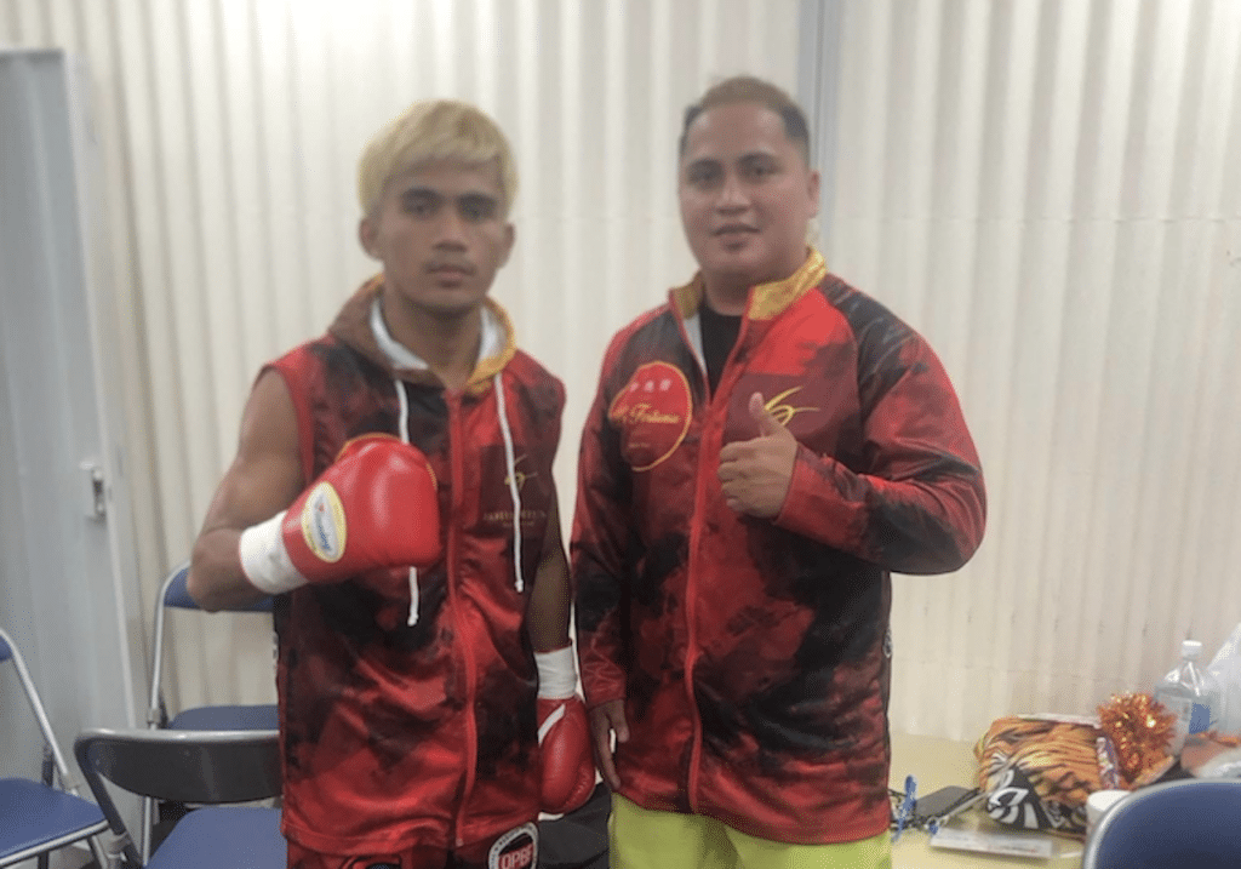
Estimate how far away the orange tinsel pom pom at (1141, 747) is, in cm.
187.3
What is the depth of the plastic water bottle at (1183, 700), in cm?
198.0
